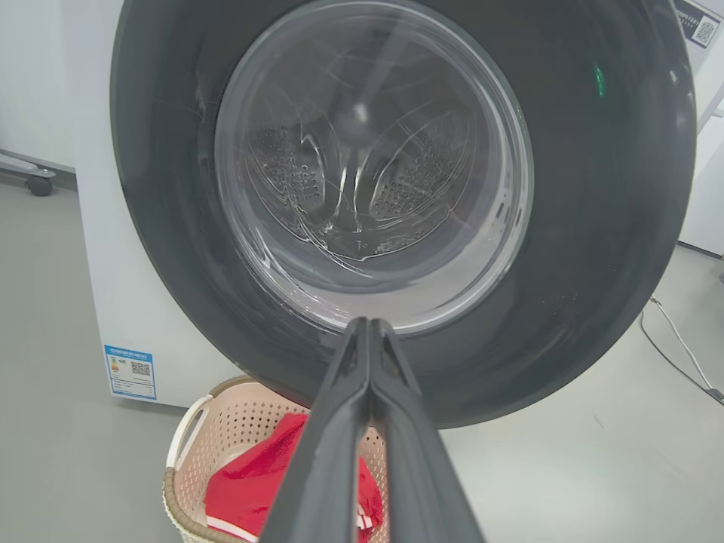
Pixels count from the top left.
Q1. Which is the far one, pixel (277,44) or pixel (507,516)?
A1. Pixel (507,516)

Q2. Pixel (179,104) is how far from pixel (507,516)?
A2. 77.7 cm

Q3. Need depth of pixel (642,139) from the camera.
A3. 24.1 cm

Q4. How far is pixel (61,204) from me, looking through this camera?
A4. 88.5 cm

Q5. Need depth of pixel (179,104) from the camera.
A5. 34.7 cm

